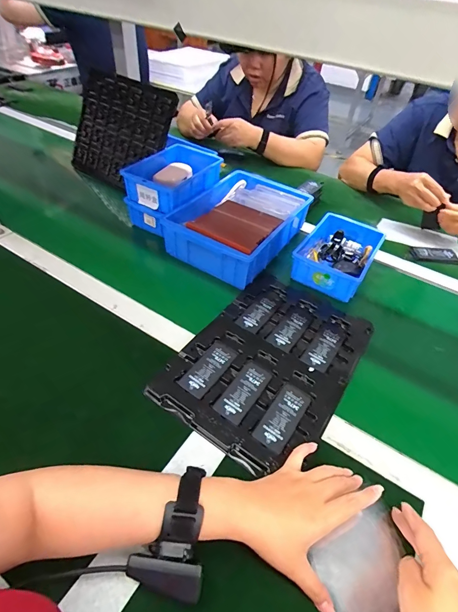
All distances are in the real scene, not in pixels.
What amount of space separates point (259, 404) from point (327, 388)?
108 mm

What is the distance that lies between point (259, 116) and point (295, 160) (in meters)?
0.23

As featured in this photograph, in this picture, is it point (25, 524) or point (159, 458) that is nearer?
point (25, 524)

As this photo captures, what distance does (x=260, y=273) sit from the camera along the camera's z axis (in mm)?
698

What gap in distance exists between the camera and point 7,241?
0.66 meters

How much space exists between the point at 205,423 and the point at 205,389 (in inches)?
1.86

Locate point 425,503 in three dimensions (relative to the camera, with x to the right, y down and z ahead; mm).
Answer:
(232, 232, 387)

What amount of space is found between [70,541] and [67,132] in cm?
119.5

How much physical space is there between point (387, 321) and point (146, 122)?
2.329 feet

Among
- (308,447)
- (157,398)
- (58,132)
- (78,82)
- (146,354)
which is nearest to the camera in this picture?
(308,447)

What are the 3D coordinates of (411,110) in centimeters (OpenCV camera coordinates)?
(50.1, -53.6, 90.2)

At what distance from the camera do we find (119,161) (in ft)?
2.80

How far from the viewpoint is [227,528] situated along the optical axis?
30.5 cm

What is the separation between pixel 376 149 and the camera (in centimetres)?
93.0

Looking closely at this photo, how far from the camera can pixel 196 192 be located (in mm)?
710

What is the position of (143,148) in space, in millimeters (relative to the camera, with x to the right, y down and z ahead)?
(-212, -388, 812)

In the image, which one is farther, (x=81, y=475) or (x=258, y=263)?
(x=258, y=263)

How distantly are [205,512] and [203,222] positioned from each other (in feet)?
1.66

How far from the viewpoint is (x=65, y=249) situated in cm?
131.0

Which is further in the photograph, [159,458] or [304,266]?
[304,266]

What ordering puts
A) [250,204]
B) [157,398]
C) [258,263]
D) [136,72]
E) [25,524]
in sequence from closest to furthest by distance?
[25,524], [157,398], [258,263], [250,204], [136,72]

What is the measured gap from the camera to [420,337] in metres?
0.58

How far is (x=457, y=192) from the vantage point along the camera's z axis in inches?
37.17
